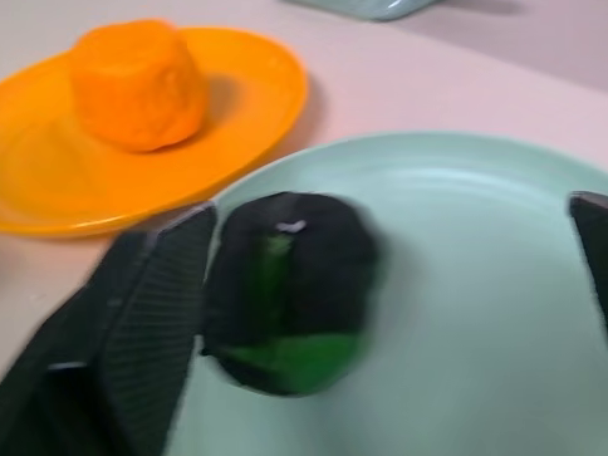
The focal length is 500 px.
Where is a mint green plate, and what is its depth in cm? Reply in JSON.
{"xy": [499, 253], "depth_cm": 17.8}
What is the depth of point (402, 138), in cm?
22.1
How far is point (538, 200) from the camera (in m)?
0.190
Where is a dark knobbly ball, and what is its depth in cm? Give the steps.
Position in the image: (293, 290)
Edge pixels: (266, 392), (311, 193)
Size in the image = √((311 - 266)² + (392 - 193)²) = 204 px
True size ≈ 6.1 cm
Distance = focal length · true size / size in the image = 500 · 6.1 / 204 = 15.0 cm
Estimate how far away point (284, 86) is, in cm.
28.4
